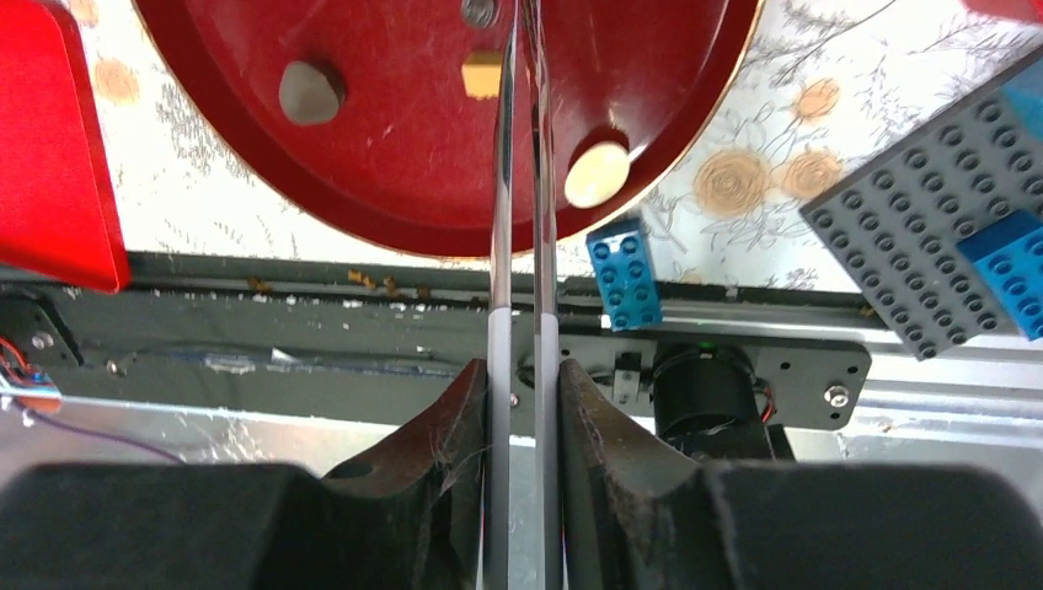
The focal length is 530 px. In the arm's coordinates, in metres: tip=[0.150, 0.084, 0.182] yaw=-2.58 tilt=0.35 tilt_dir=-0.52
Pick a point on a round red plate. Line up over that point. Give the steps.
Round red plate: pixel (385, 171)
Going straight down, the gripper lands at: (576, 174)
Offset right in the image ≈ -0.115 m
Offset up in the image ≈ -0.009 m
Image right, in the arm's axes = (cos(yaw), sin(yaw)) = (cos(-2.58), sin(-2.58)) = (-0.846, -0.533)
Image up, in the arm's axes = (-sin(yaw), cos(yaw)) = (0.533, -0.846)
Move = offset right × image right + offset up × image up = -0.115 × (-0.846, -0.533) + (-0.009) × (0.533, -0.846) = (0.092, 0.069) m
Goal = tip + move = (0.150, 0.084) + (0.092, 0.069) = (0.242, 0.153) m
Distance to move = √(0.092² + 0.069²) = 0.115 m
Lined up before the move (within 0.02 m)? 0.115 ≥ 0.02, so no
